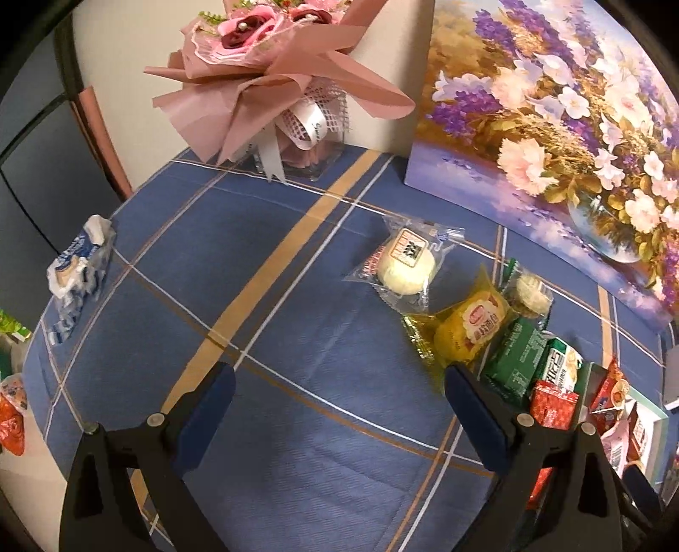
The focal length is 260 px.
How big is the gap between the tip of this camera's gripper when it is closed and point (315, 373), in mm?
92

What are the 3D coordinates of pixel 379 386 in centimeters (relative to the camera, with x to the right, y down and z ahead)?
(3.4, 7.9, 20.6)

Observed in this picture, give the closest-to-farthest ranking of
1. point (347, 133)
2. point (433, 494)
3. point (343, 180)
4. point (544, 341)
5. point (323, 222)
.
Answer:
1. point (433, 494)
2. point (544, 341)
3. point (323, 222)
4. point (343, 180)
5. point (347, 133)

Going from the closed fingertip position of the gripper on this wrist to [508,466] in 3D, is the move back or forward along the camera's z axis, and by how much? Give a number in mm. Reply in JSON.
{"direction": "back", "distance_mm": 79}

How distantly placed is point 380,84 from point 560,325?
32.6 cm

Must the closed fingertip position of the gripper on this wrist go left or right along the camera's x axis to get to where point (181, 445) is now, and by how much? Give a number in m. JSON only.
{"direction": "left", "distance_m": 0.046}

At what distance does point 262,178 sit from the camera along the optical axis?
362 millimetres

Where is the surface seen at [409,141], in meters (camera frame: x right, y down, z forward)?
(0.116, -0.245, 0.364)

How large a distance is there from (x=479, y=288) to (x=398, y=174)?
235 millimetres

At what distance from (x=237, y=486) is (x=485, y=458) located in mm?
193

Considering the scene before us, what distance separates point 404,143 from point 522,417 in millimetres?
422

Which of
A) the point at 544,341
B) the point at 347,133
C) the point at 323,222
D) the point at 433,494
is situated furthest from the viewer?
the point at 347,133

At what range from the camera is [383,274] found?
22.9 cm

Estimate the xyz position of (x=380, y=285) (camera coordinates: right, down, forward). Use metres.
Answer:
(0.038, -0.005, 0.233)

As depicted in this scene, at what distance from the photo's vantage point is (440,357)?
7.82 inches

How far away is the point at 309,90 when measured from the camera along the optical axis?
20.8 centimetres

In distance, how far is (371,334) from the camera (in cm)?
23.1

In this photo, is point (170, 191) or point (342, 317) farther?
point (170, 191)

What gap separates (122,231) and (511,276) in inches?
22.70

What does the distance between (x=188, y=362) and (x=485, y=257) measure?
34.4 cm

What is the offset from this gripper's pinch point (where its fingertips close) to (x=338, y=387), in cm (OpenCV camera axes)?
(0.1, 4.5, 7.6)

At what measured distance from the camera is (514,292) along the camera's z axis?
22.9cm

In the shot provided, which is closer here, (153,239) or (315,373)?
(315,373)

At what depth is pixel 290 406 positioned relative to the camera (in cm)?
19.8

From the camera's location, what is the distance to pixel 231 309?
0.246 metres

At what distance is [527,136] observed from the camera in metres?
0.207

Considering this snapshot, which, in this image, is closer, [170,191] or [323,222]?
[323,222]
